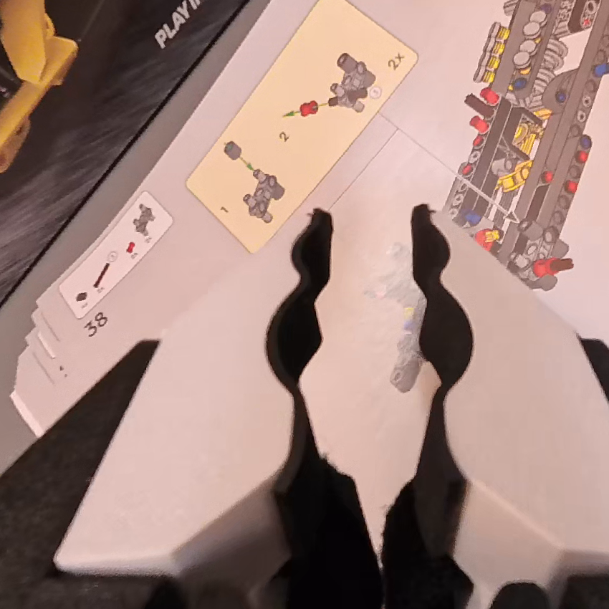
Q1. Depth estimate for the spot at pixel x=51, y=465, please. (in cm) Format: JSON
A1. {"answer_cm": 8.0}

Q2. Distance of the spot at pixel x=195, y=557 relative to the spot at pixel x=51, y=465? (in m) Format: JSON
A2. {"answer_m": 0.025}

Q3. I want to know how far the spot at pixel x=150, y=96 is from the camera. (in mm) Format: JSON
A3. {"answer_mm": 252}

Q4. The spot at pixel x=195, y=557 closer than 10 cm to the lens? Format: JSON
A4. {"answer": true}

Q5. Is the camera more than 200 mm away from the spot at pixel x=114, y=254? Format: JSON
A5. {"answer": true}

